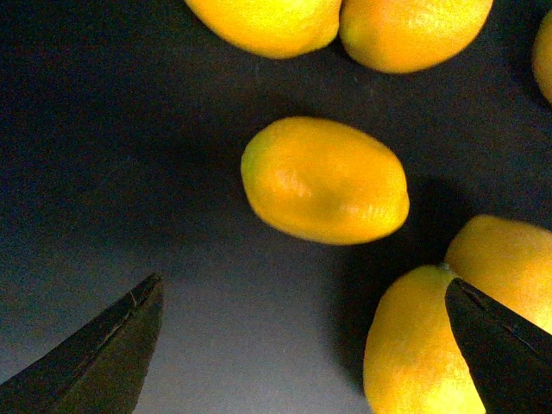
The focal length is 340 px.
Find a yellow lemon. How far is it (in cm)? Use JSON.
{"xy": [325, 179], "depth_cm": 14.0}
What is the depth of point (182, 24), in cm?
17.7
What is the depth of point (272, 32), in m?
0.148
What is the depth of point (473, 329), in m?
0.088
